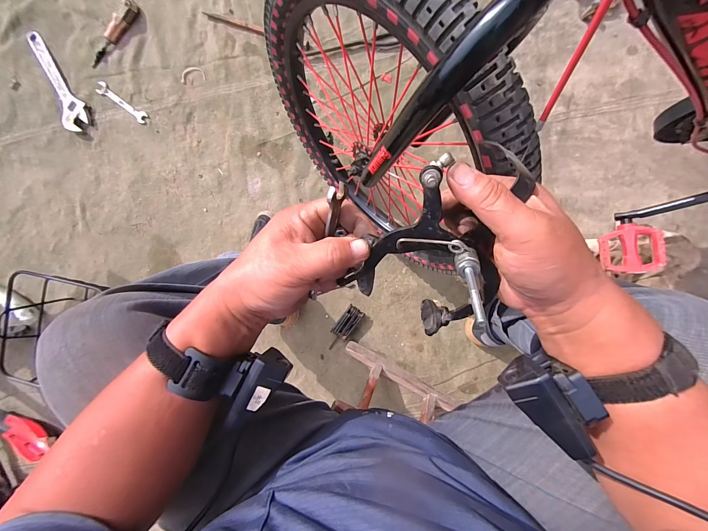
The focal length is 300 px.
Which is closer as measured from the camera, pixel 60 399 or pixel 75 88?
pixel 60 399

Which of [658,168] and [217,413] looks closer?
[217,413]

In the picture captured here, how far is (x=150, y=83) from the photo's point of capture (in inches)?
28.56

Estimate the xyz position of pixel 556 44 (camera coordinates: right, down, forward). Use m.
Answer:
(0.457, -0.497, 0.673)

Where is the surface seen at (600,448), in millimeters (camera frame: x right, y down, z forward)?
(183, 136, 222)

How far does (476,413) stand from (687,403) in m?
0.211

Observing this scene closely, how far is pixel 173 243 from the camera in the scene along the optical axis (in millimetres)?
762

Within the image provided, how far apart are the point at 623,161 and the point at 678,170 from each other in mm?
109

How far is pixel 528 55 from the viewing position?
68.3 centimetres

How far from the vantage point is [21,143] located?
739 millimetres

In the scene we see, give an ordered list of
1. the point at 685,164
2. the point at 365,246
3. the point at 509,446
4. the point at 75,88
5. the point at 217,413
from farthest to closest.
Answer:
the point at 75,88
the point at 685,164
the point at 509,446
the point at 217,413
the point at 365,246

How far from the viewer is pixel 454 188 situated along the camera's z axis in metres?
0.189

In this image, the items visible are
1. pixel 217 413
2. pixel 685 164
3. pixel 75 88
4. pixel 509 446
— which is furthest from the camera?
pixel 75 88

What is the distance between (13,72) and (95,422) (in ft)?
3.271

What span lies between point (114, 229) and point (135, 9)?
52.0cm

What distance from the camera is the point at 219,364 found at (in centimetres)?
24.0

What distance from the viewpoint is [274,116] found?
0.728m

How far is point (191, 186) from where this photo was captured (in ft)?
2.458

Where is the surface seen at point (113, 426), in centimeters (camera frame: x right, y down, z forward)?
(-17.7, 11.9, 22.0)

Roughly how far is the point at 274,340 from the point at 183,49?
74.5 cm

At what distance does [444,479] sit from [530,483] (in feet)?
0.331

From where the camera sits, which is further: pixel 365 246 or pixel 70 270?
pixel 70 270

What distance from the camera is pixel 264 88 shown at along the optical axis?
724 mm
